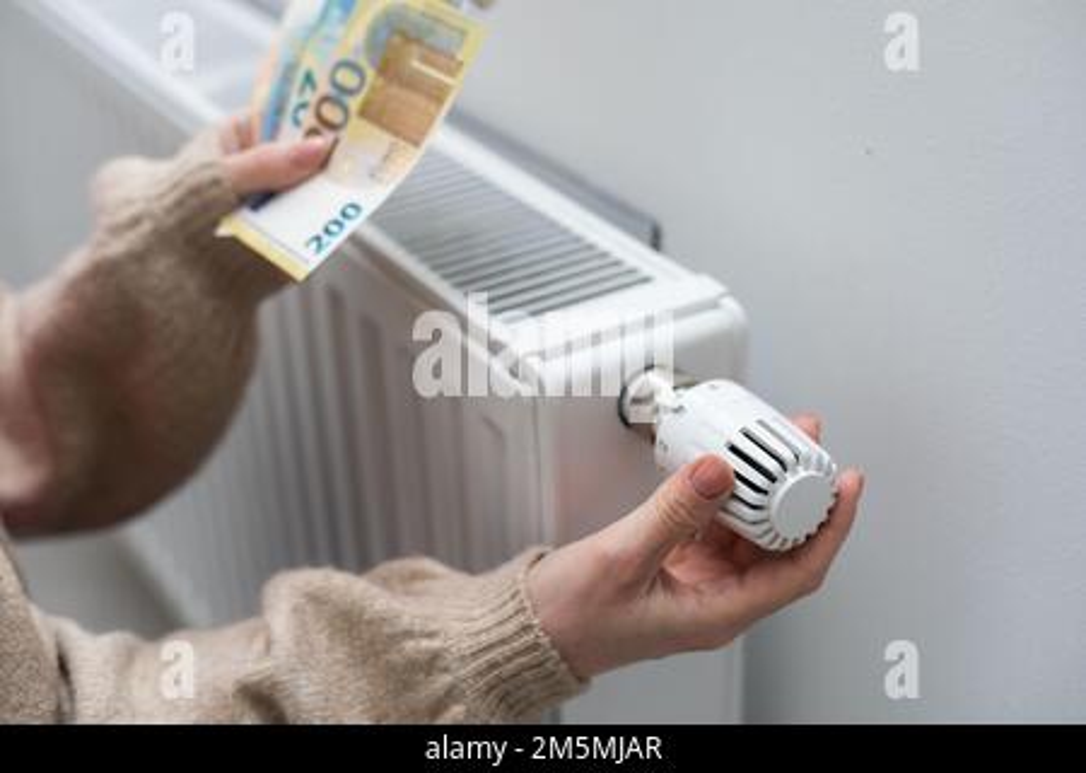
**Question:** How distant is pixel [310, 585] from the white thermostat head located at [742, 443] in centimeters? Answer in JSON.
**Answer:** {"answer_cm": 17.8}

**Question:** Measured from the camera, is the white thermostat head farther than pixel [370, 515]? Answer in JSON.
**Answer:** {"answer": false}

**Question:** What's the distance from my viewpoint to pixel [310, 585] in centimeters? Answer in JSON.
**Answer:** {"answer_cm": 76.0}

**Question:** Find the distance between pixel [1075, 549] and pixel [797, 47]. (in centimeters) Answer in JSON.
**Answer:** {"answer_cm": 20.6}

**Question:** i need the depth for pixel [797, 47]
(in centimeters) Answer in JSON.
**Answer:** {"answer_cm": 74.8}

